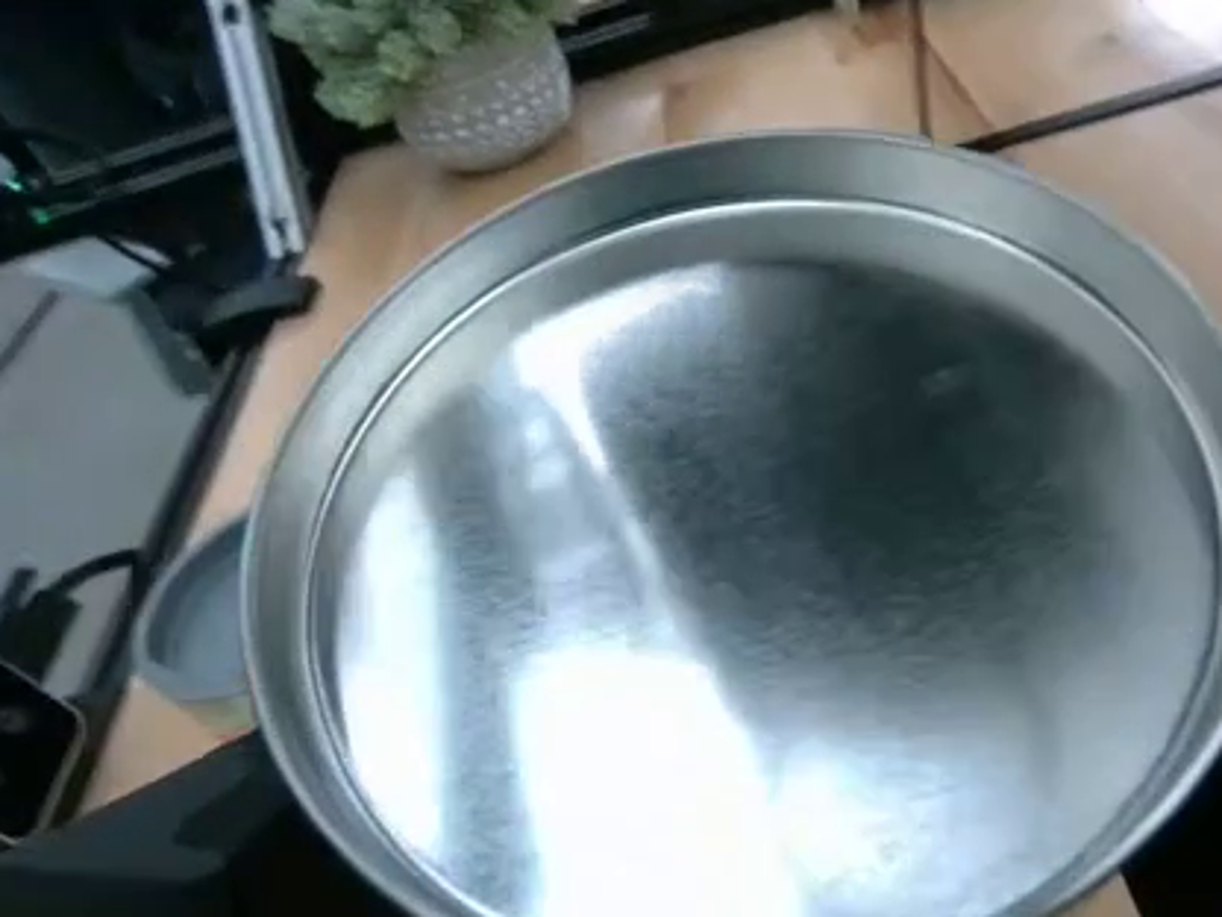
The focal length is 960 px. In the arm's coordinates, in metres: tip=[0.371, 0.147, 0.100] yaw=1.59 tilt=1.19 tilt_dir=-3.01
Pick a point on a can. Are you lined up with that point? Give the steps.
Can: at (756, 551)
Going straight down, the gripper lands at: (780, 657)
Gap right in the picture ≈ 0.001 m
Gap up in the picture ≈ 0.000 m
Picture right, in the arm's axes = (cos(yaw), sin(yaw)) = (cos(1.59), sin(1.59)) = (-0.019, 1.000)
Picture up, in the arm's axes = (-sin(yaw), cos(yaw)) = (-1.000, -0.019)
Move = gap right × picture right + gap up × picture up = 0.001 × (-0.019, 1.000) + 0.000 × (-1.000, -0.019) = (0.000, 0.001) m
Goal = tip + move = (0.371, 0.147) + (0.000, 0.001) = (0.371, 0.148) m
Length of the move = √(0.000² + 0.001²) = 0.001 m
Lined up (within 0.02 m)? 0.001 < 0.02, so yes
